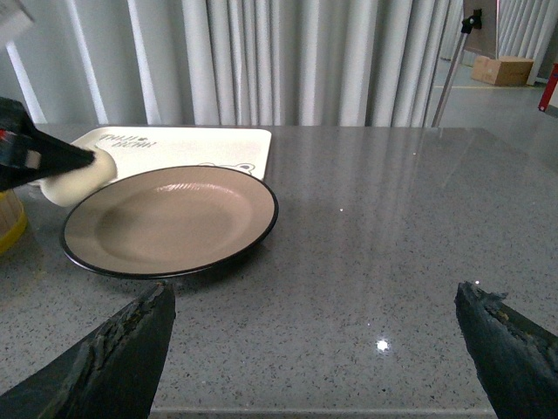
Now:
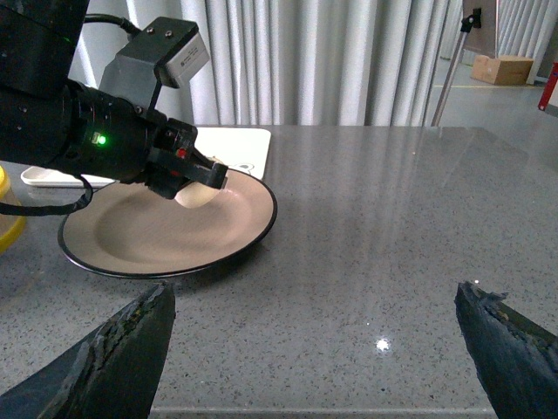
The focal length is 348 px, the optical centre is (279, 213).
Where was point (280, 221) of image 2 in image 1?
[281, 221]
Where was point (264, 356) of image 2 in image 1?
[265, 356]
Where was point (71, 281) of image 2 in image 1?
[73, 281]
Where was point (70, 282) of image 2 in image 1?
[71, 282]
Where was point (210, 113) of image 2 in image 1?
[211, 114]
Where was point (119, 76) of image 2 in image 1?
moved
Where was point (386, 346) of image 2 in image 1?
[387, 346]
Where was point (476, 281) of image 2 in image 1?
[477, 282]
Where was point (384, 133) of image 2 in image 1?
[384, 133]
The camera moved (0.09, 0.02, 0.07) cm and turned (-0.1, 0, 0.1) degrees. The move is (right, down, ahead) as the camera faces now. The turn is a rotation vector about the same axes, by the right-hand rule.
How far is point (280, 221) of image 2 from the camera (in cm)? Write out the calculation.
In image 1: (281, 221)
Lens distortion: small
Without the rotation = (281, 221) rotated by (0.1, 0, -0.1) degrees = (281, 220)
Disparity in x = 281 - 280 = 1 px, too small to triangulate
Depth ~ 43.9 cm
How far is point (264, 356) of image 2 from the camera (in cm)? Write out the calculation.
In image 1: (265, 356)
Lens distortion: small
Without the rotation = (265, 356) rotated by (0.1, 0, -0.1) degrees = (265, 355)
Disparity in x = 265 - 264 = 1 px, too small to triangulate
Depth ~ 26.7 cm
